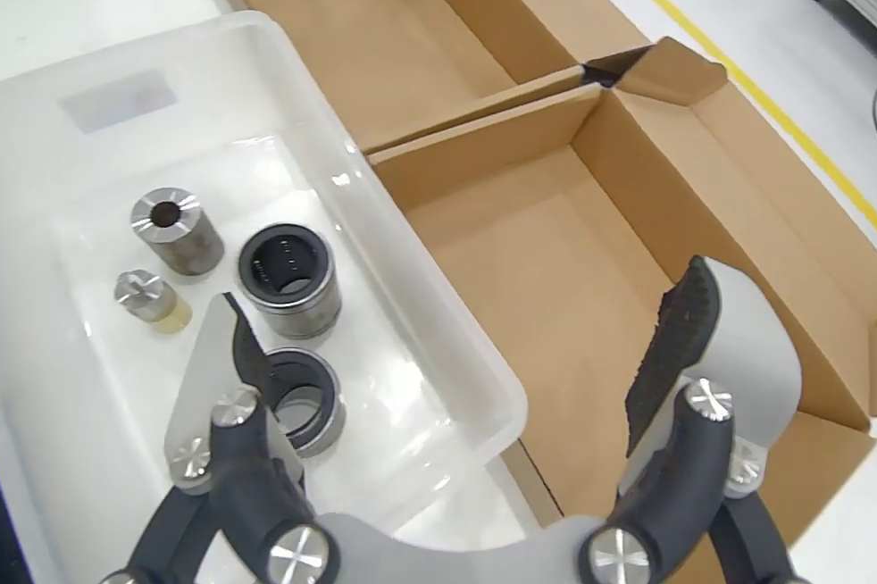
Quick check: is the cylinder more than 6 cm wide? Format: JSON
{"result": false}
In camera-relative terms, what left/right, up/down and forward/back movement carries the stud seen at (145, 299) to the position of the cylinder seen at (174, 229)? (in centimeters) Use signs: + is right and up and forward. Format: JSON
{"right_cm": 0.8, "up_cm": 4.1, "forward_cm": 1.4}
